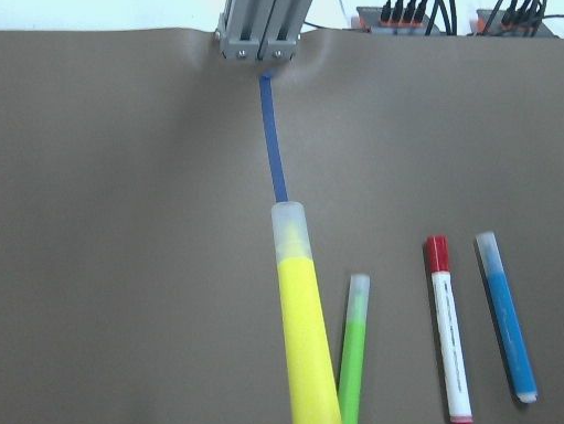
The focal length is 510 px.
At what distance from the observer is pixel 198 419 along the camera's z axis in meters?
0.350

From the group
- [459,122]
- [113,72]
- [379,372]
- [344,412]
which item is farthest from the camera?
[459,122]

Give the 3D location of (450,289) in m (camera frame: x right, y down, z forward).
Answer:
(0.136, 0.062, 0.413)

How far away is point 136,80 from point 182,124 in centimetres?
5.4

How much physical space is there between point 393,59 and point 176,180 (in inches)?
9.73

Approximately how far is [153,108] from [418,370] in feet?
0.970

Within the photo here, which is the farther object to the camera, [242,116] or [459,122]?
[459,122]

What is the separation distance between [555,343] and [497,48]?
30.2 cm

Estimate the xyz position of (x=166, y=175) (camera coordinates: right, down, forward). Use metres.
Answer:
(-0.091, -0.029, 0.402)

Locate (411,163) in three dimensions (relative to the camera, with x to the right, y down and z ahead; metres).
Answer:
(0.117, -0.043, 0.460)

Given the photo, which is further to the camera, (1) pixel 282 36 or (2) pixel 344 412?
(1) pixel 282 36

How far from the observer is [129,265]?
37.3 centimetres

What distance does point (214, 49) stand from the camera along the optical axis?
44.8 centimetres

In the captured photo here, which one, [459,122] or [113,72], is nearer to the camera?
[113,72]

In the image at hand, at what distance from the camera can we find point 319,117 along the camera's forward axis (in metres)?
0.453

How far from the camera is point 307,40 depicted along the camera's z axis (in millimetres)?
471

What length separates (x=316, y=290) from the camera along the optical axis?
0.668ft

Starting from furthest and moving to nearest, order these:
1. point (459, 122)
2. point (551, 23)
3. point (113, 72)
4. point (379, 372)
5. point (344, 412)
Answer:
point (551, 23) > point (459, 122) > point (113, 72) > point (379, 372) > point (344, 412)

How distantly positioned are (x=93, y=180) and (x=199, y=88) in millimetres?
118

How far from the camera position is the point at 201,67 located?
440mm

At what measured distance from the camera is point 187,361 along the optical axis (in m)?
0.361

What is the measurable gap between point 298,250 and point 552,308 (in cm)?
33.2

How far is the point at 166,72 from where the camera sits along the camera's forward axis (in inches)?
16.98
